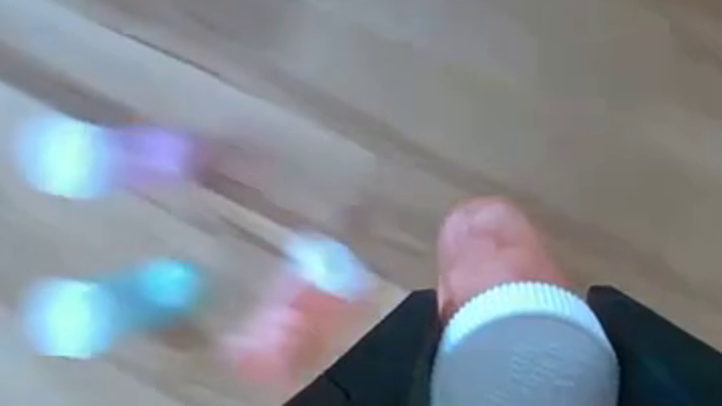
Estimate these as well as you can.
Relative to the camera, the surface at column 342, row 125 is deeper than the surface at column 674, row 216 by 4.7 centimetres.
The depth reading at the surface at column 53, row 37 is 31.3 centimetres.
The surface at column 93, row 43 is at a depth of 30.4 centimetres.
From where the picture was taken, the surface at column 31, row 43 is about 31.9 centimetres away.
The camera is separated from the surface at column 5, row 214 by 33.3 centimetres.
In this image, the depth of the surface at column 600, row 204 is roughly 22.2 centimetres.
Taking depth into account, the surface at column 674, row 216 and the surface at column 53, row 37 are 27.6 centimetres apart.
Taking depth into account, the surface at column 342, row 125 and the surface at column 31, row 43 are 15.9 centimetres apart.
